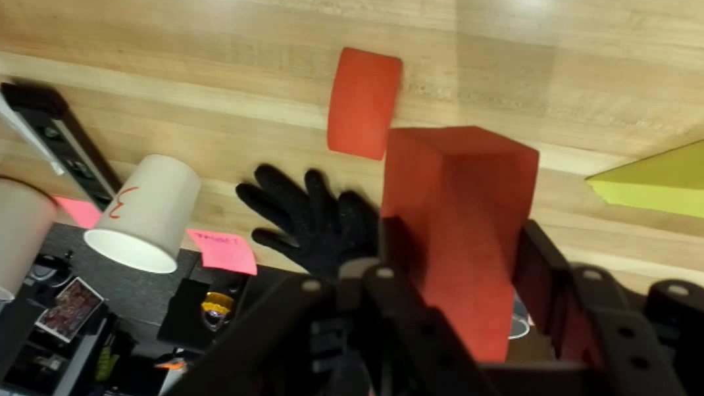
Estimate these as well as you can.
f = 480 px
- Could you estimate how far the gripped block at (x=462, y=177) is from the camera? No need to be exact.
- 140 millimetres
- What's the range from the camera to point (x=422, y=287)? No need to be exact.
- 150 millimetres
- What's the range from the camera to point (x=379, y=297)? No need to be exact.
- 113 millimetres
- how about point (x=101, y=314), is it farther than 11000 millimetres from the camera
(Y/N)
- N
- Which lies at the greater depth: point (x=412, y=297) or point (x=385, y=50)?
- point (x=385, y=50)
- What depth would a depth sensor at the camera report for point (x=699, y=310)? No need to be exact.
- 107 millimetres
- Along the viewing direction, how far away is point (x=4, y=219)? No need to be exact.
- 568 millimetres
